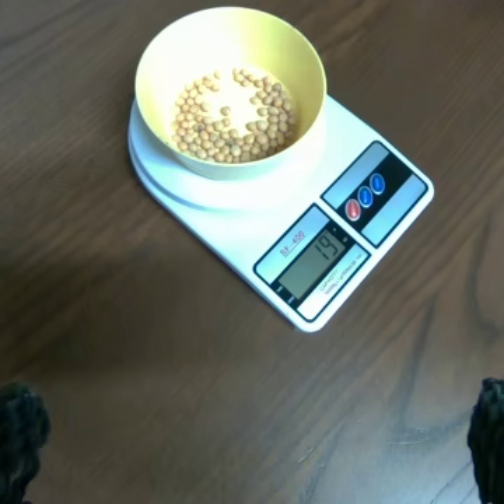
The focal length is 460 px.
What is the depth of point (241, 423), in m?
0.29
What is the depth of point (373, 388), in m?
0.30
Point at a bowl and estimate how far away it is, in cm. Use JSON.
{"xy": [223, 39], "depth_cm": 31.6}
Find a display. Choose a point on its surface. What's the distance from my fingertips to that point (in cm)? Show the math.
Where the fingertips would meet: at (257, 413), depth ≈ 9.5 cm
Display: at (322, 252), depth ≈ 31.7 cm
Ahead = object depth − fingertip depth = 31.7 − 9.5 = 22.2 cm
Right of the fingertips ≈ 4.3 cm
Down from the fingertips ≈ -3.4 cm
Total distance = √(ahead² + right² + down²) = √(22.2² + 4.3² + (-3.4)²) = 22.9 cm
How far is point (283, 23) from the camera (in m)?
0.30
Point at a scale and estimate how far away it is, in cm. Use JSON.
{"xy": [304, 224], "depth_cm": 32.0}
